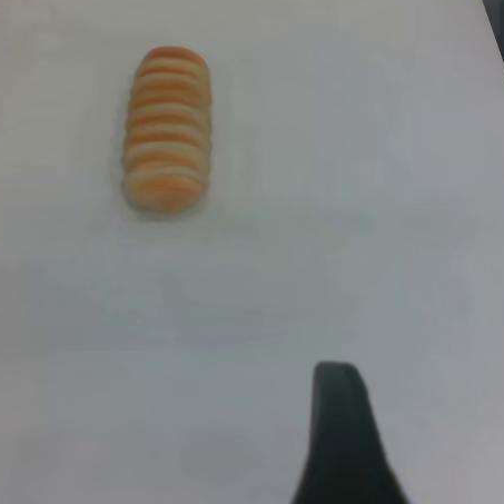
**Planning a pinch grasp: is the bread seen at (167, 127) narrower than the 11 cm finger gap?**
yep

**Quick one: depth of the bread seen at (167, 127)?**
approximately 484 mm

